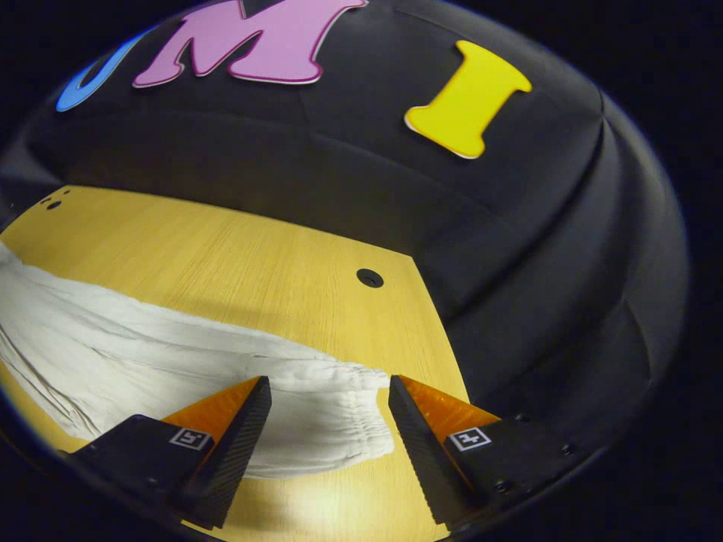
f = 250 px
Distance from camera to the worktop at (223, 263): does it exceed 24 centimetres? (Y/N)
Y.

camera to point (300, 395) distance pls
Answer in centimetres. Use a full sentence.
The camera sees point (300, 395) at a depth of 21.2 centimetres.

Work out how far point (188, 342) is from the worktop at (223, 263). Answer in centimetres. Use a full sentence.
From point (188, 342) to the worktop at (223, 263) it is 17.1 centimetres.

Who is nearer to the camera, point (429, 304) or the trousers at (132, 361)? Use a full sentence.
When point (429, 304) and the trousers at (132, 361) are compared by distance to the camera, the closer is the trousers at (132, 361).

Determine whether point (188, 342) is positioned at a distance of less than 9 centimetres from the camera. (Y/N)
N.

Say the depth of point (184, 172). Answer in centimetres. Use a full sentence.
Point (184, 172) appears at a camera distance of 36.1 centimetres.

